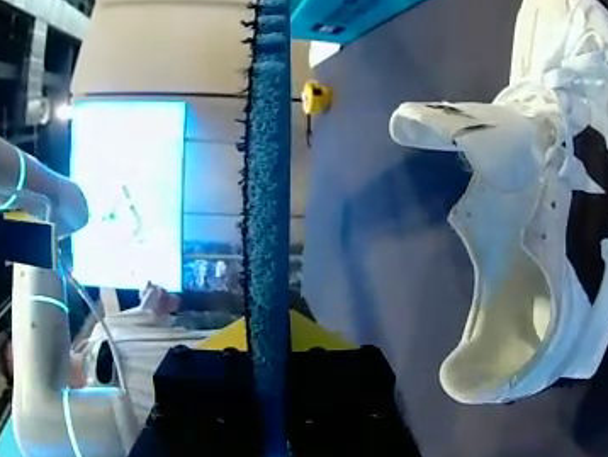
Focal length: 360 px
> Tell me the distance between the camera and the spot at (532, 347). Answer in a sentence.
The photo places the spot at (532, 347) at a depth of 21.9 centimetres.
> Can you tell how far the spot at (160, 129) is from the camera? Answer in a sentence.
The depth of the spot at (160, 129) is 169.3 centimetres.
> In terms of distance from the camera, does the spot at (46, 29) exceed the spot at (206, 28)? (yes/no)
Yes.
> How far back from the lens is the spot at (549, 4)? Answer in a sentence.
The distance between the lens and the spot at (549, 4) is 15.5 centimetres.
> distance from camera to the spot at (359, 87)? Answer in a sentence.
The distance between the camera and the spot at (359, 87) comes out to 61.6 centimetres.
